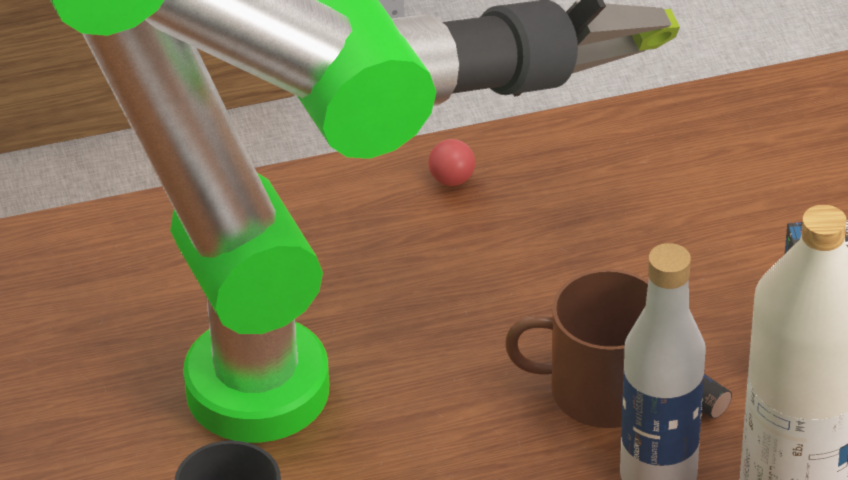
Measured from the camera, the mug @ (574,336) is 2.38m away.
Measured in 3D, the distance from the bottle @ (800,359) to the ball @ (451,162) is 0.51m.
Comparing the bottle @ (800,359) and the ball @ (451,162), the more distant object is the ball.
From the lens, the surface at (276,315) is about 2.26m away.
The camera is separated from the surface at (705,397) by 2.33m.
The surface at (285,331) is at a depth of 2.30m.
